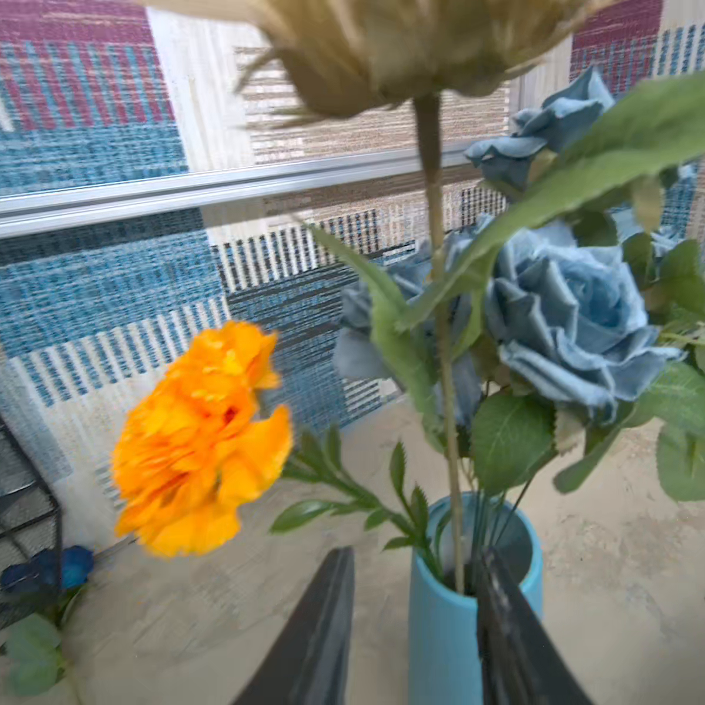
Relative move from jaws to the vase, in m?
right: 0.018, down: 0.120 and forward: 0.061
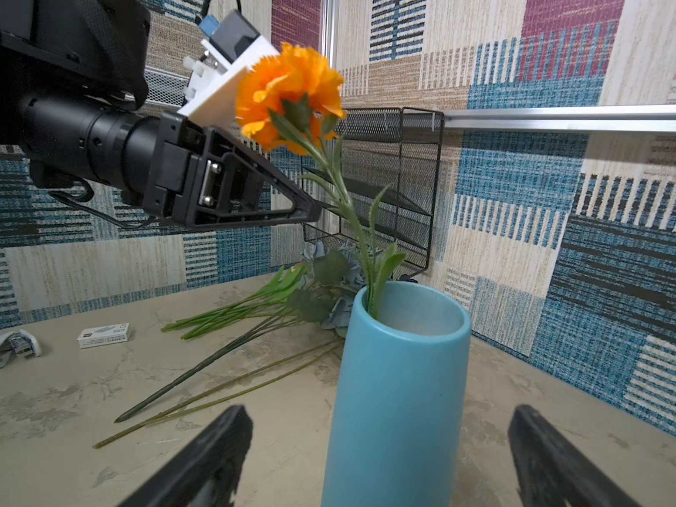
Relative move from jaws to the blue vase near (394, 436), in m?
right: 0.010, down: 0.065 and forward: 0.040
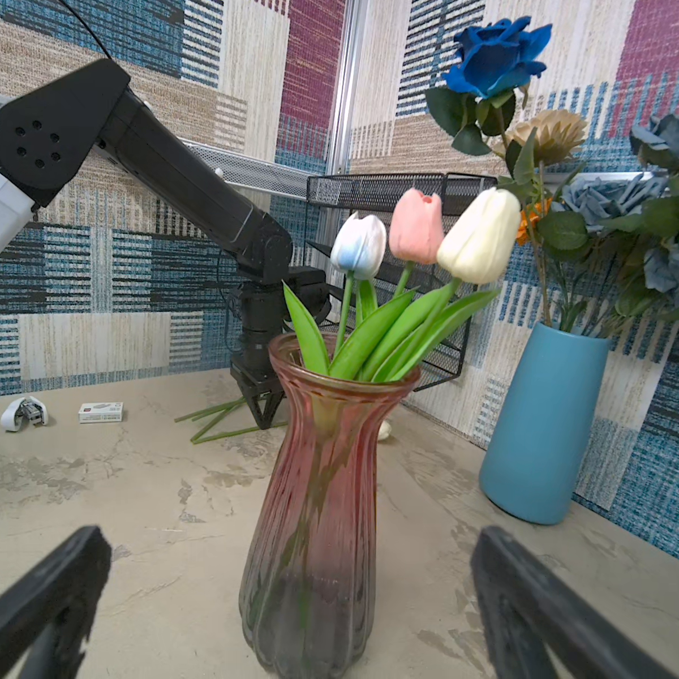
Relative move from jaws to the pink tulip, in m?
right: 0.083, up: 0.037 and forward: 0.186
